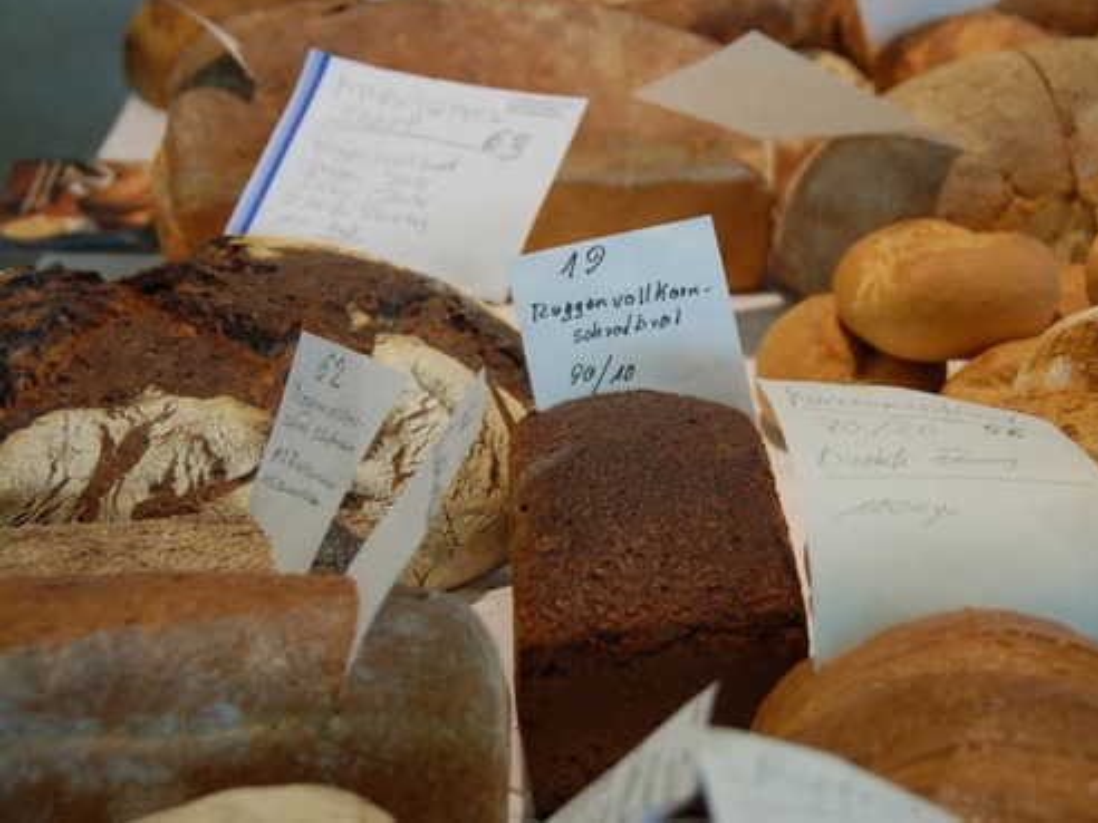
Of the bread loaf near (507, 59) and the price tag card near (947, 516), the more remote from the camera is the bread loaf.
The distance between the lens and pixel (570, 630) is 733 millimetres.
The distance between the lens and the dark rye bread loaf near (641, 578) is 742 millimetres.
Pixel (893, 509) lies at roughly 730 millimetres from the camera.
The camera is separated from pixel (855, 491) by 732 millimetres.
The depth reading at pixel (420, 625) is 685 millimetres.
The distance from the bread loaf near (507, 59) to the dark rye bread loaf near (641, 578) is 456 millimetres.
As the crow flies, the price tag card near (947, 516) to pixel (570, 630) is 124 millimetres.
